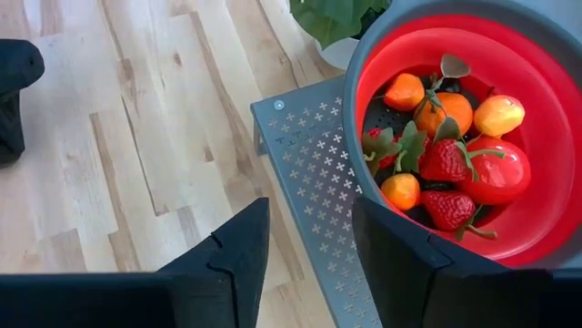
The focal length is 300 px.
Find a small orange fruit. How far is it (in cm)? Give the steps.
Position in the image: (405, 92)
Edges: (394, 108), (418, 76)
Apparent size = sqrt((418 - 394)**2 + (108 - 76)**2) = 40 px
Physical size ~ 3.3 cm
Distance from the camera = focal length * physical size / apparent size = 300 * 3.3 / 40 = 24.8 cm
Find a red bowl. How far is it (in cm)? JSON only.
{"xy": [534, 223], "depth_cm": 21.2}
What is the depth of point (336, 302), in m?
0.23
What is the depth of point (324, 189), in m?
0.25
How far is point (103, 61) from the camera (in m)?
0.40
